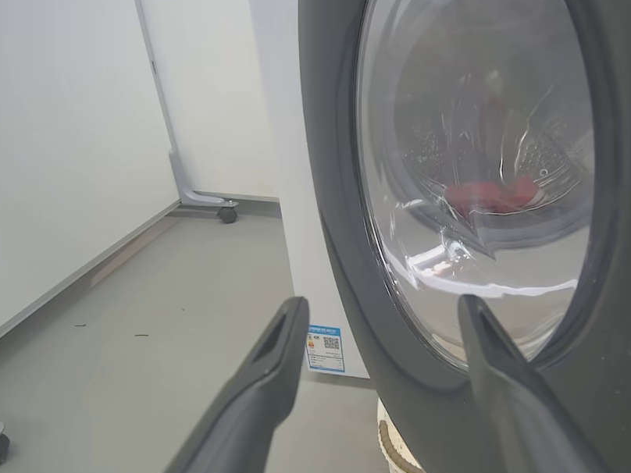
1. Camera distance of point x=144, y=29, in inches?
Approximately 41.1 inches.
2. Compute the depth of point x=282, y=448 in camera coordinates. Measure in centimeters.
Approximately 49.5 centimeters.
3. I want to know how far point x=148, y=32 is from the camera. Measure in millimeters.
Approximately 1048 millimeters.
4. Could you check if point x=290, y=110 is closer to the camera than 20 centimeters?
No.
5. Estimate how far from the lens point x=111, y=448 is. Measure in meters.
Approximately 0.478 meters.
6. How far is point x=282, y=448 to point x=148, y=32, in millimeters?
Approximately 1033 millimeters.
